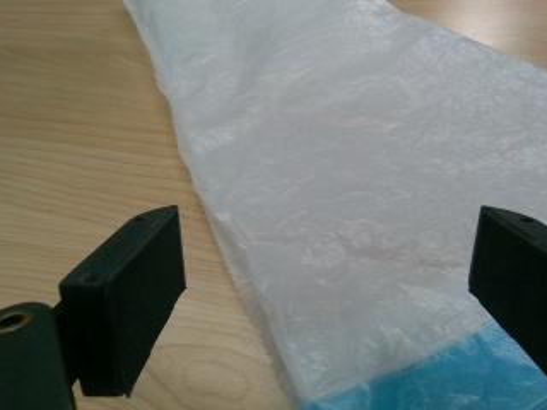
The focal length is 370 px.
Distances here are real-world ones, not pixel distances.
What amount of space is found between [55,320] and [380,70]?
25.1 centimetres

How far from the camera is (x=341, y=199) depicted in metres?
0.181

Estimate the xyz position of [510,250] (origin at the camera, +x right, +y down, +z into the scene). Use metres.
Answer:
(0.053, 0.010, 0.080)

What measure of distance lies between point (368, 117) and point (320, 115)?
0.097 ft

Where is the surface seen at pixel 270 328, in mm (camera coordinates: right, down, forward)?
(-1, 47, 142)

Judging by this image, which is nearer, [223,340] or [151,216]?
[151,216]

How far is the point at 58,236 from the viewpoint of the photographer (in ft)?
0.633

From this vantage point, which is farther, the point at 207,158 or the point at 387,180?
the point at 207,158

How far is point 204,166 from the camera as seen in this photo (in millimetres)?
213

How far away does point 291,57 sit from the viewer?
291 mm

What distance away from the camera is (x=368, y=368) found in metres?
0.125

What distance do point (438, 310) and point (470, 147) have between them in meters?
0.099

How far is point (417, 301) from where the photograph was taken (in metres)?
0.139

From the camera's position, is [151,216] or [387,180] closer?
[151,216]

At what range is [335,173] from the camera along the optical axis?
0.193 meters

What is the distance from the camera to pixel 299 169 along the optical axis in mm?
199

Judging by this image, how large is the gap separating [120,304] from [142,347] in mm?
14

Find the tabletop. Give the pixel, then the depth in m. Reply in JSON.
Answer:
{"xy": [35, 154], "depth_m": 0.248}
